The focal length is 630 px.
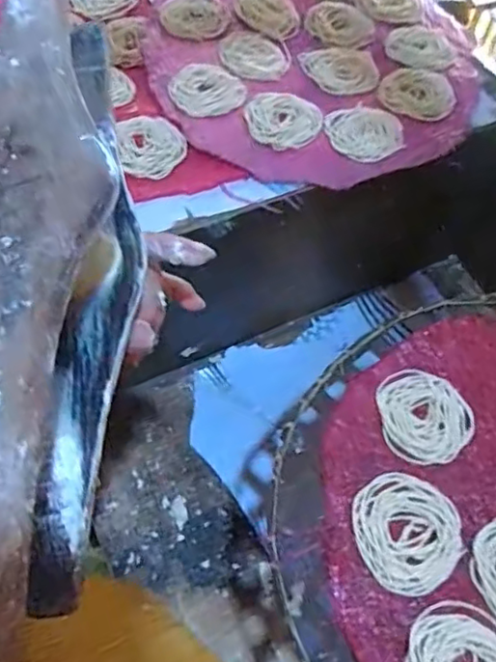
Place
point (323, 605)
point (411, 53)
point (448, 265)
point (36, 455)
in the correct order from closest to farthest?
1. point (36, 455)
2. point (323, 605)
3. point (411, 53)
4. point (448, 265)

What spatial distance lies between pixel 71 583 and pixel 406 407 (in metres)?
0.31

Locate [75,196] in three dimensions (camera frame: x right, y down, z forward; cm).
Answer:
(-6.3, -4.9, 22.7)

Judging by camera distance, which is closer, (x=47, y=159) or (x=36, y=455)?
(x=36, y=455)

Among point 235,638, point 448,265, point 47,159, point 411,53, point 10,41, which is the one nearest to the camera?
point 47,159

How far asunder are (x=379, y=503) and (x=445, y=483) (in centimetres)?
5.2

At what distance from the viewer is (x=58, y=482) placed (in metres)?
0.26

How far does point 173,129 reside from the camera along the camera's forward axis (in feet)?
1.86

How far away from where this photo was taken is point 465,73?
0.64 meters

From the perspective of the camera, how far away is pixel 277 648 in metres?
0.58

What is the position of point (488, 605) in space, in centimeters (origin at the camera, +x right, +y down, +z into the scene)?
(15.6, 17.8, 41.6)

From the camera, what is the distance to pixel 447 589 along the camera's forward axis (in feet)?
1.38

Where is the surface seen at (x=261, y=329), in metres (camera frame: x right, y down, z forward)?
(0.016, -0.002, 0.756)

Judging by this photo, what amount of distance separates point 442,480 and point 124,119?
16.37 inches

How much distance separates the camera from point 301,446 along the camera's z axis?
46.4 centimetres

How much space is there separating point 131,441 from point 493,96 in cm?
52.1

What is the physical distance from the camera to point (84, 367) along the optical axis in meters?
0.28

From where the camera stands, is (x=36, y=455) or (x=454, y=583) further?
(x=454, y=583)

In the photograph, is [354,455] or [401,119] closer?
[354,455]

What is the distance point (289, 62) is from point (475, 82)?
19.3 cm

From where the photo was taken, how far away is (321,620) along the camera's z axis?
40.8cm

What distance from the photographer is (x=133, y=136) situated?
0.56 meters

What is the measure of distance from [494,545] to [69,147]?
378 millimetres
